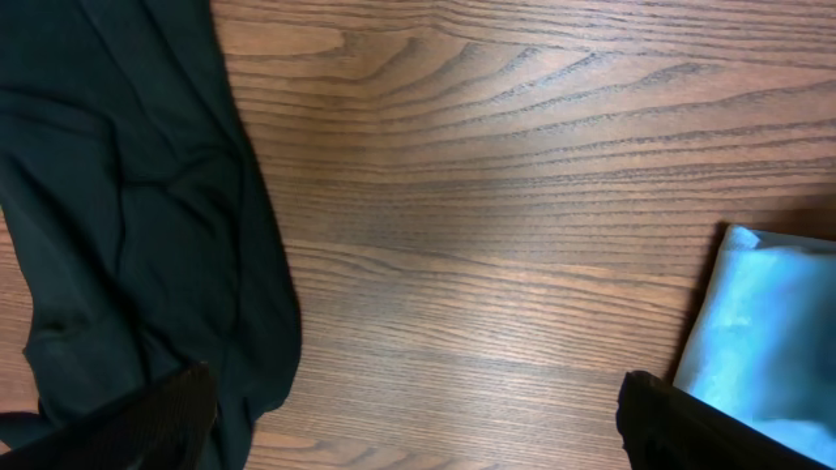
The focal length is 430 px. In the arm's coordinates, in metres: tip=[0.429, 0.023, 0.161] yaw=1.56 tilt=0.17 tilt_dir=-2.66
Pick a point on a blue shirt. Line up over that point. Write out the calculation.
Blue shirt: at (766, 341)
Spot straight below the gripper: (440, 208)
Gap right in the picture ≈ 0.194 m
Gap up in the picture ≈ -0.071 m
Picture right, in the arm's axes = (cos(yaw), sin(yaw)) = (cos(1.56), sin(1.56)) = (0.011, 1.000)
Picture up, in the arm's axes = (-sin(yaw), cos(yaw)) = (-1.000, 0.011)
Move = gap right * picture right + gap up * picture up = 0.194 * (0.011, 1.000) + (-0.071) * (-1.000, 0.011) = (0.073, 0.193) m
Target = tip + move = (0.429, 0.023) + (0.073, 0.193) = (0.502, 0.216) m
Length of the move = sqrt(0.073^2 + 0.193^2) = 0.206 m
Lined up to begin with (within 0.02 m)? 0.206 >= 0.02, so no
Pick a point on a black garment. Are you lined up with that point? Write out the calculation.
Black garment: at (118, 223)
Spot straight below the gripper: (440, 208)
Gap right in the picture ≈ -0.198 m
Gap up in the picture ≈ -0.012 m
Picture right, in the arm's axes = (cos(yaw), sin(yaw)) = (cos(1.56), sin(1.56)) = (0.011, 1.000)
Picture up, in the arm's axes = (-sin(yaw), cos(yaw)) = (-1.000, 0.011)
Move = gap right * picture right + gap up * picture up = -0.198 * (0.011, 1.000) + (-0.012) * (-1.000, 0.011) = (0.010, -0.198) m
Target = tip + move = (0.429, 0.023) + (0.010, -0.198) = (0.439, -0.175) m
Length of the move = sqrt(0.010^2 + (-0.198)^2) = 0.198 m
Lined up (within 0.02 m)? 0.198 >= 0.02, so no
